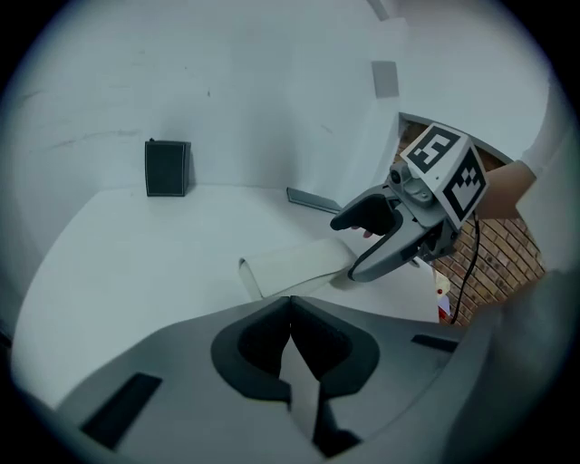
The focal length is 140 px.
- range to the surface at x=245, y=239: 21.7 centimeters
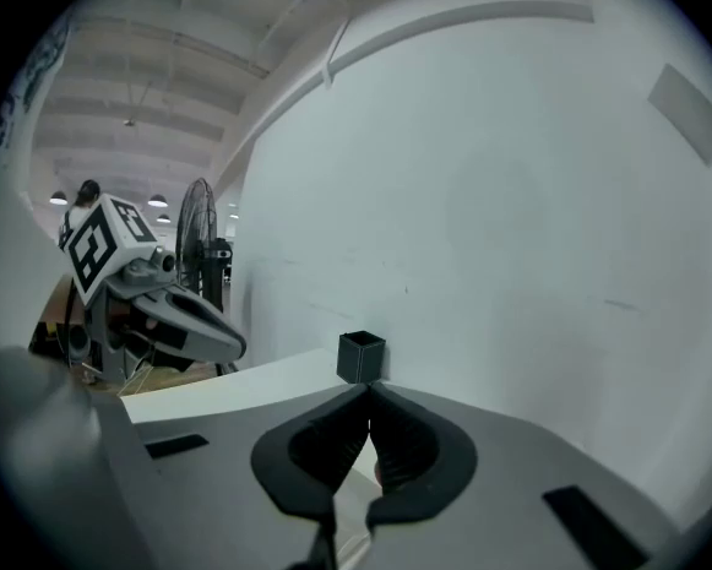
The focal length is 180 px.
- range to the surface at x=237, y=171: 211.6 centimeters
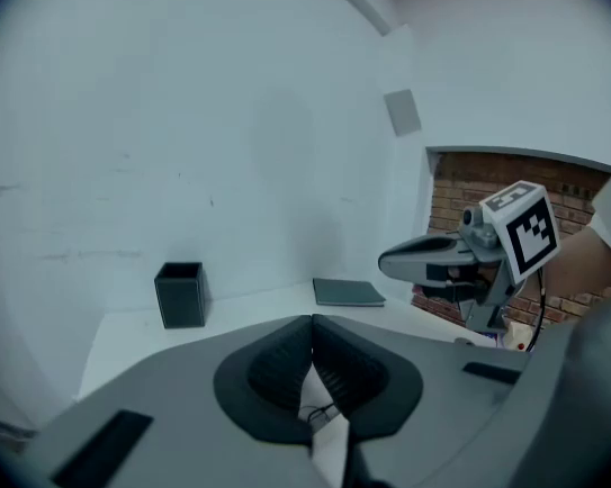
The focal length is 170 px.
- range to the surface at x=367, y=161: 67.7 centimeters
